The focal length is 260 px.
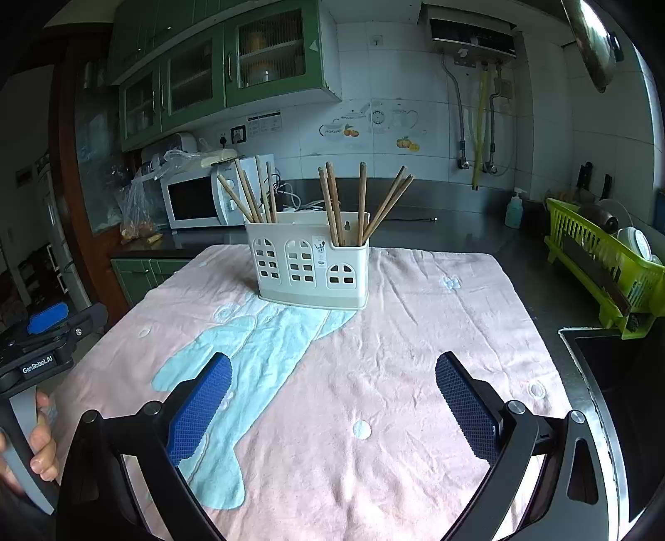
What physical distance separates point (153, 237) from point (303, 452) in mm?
1074

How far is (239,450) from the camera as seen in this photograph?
8.34 inches

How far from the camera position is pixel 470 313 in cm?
37.7

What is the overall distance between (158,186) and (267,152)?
580 millimetres

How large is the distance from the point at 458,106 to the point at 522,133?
29.9 cm

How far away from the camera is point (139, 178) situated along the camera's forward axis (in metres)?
0.949

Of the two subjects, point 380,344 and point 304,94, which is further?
point 304,94

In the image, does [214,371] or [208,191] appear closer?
[214,371]

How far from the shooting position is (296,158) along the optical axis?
1069 millimetres

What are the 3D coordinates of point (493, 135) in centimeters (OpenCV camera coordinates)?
(67.8, -61.9, 77.8)

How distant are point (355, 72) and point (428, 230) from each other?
75.3 centimetres

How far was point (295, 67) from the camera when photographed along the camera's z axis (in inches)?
26.08

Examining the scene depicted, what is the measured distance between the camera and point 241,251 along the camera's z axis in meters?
0.652

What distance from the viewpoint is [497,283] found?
44.5 centimetres

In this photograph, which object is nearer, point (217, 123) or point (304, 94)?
point (304, 94)

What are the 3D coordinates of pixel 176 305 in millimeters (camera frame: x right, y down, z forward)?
(-310, 44, 445)

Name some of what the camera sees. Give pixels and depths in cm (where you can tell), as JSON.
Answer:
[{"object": "green dish rack", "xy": [603, 258]}, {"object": "sink", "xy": [615, 366]}, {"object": "pink towel", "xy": [416, 333], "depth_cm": 35.2}, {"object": "cream utensil holder", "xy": [310, 266], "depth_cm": 39.0}]

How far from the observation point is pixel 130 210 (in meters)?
0.948
